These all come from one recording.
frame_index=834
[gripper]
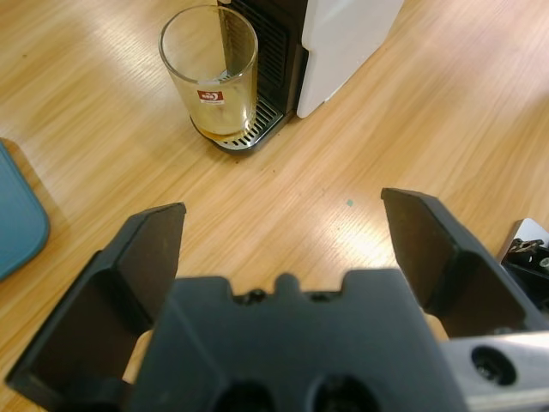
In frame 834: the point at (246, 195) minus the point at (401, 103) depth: -0.048 m.
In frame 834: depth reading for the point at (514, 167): 0.319 m.
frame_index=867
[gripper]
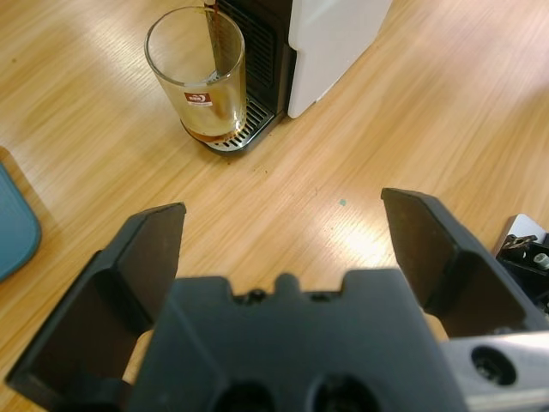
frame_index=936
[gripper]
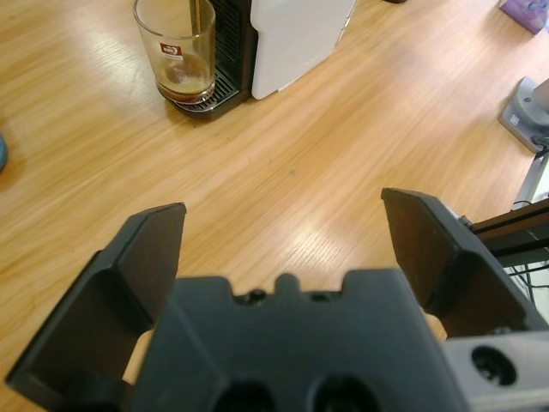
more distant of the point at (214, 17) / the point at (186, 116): The point at (186, 116).
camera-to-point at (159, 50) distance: 0.232 m.
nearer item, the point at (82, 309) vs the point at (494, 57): The point at (82, 309).
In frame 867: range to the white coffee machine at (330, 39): 0.222 m.
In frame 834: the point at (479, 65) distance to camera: 0.353 m.
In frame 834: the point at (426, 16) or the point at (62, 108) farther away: The point at (426, 16).
